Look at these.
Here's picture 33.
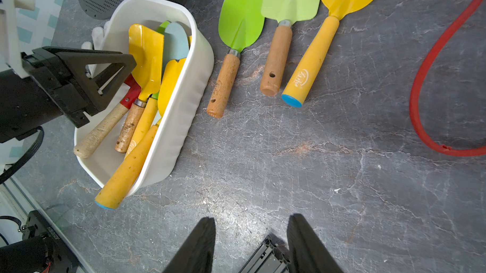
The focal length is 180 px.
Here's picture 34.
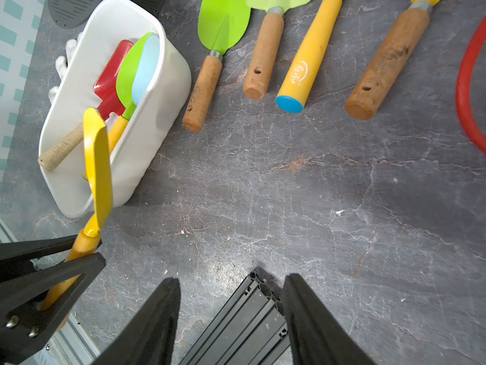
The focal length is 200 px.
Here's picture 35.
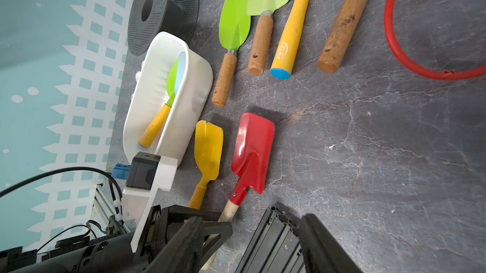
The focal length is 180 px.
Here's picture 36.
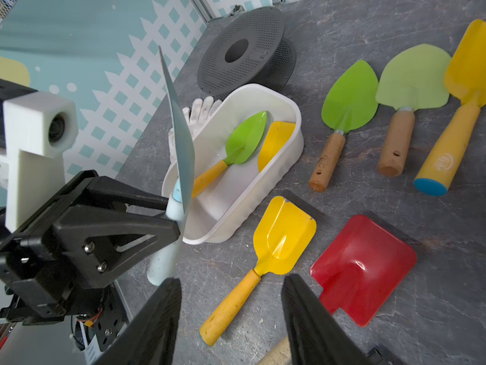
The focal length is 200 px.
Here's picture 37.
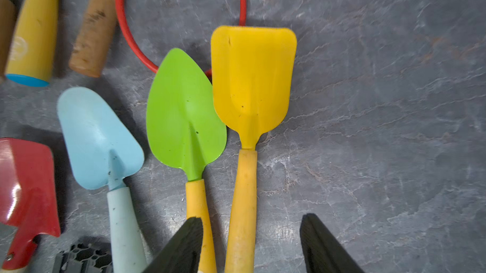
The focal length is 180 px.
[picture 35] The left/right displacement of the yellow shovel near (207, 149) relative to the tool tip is 7.5 centimeters left.
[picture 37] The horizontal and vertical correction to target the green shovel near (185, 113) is 6.7 centimeters left and 2.3 centimeters up.
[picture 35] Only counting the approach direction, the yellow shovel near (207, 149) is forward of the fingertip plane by 19.3 centimeters.
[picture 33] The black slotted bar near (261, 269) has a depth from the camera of 20.2 centimeters.
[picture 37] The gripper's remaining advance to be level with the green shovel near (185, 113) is 10.0 centimeters.
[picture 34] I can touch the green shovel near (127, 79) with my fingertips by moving 15.5 centimeters left, 7.3 centimeters up and 26.3 centimeters forward.
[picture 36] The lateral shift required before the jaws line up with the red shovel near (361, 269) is 14.1 centimeters right.
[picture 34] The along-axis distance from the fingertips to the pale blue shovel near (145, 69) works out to 24.3 centimeters.
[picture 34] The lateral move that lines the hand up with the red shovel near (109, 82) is 18.6 centimeters left.
